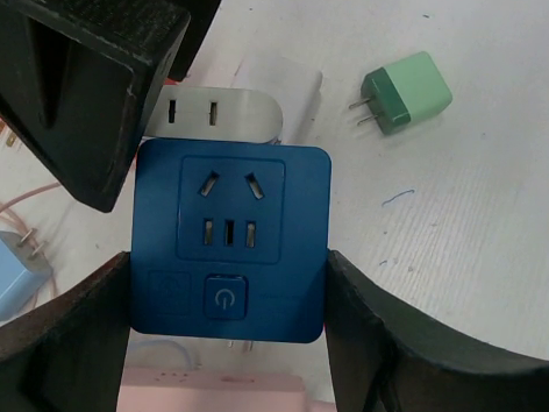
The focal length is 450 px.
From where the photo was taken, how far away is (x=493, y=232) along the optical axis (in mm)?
300

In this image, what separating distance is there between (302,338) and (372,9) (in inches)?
10.74

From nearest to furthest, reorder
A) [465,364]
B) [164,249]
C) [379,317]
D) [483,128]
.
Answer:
[465,364] < [379,317] < [164,249] < [483,128]

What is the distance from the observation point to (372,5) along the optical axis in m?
0.33

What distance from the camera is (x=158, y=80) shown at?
91mm

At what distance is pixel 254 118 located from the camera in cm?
13.6

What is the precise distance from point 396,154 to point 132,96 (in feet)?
0.82

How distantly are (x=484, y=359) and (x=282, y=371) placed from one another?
243mm

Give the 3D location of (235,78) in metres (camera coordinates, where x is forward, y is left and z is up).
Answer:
(0.297, 0.026, 0.085)

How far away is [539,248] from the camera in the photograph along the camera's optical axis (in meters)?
0.30

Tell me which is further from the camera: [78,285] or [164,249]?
[164,249]

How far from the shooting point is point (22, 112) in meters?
0.11

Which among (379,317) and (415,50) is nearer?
(379,317)

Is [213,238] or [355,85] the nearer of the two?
[213,238]

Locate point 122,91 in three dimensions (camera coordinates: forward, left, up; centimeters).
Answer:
(9.6, 3.3, 2.5)

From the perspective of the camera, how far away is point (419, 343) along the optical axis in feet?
0.25

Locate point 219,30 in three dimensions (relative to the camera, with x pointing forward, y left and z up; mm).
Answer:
(330, 41, 131)

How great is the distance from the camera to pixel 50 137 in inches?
4.62

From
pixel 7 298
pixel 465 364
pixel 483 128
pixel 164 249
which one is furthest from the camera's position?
pixel 483 128

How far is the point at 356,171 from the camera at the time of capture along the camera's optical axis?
0.31 m

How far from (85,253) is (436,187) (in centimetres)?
24.3

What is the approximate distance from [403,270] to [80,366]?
24.0cm

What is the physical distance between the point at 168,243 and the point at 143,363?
195mm
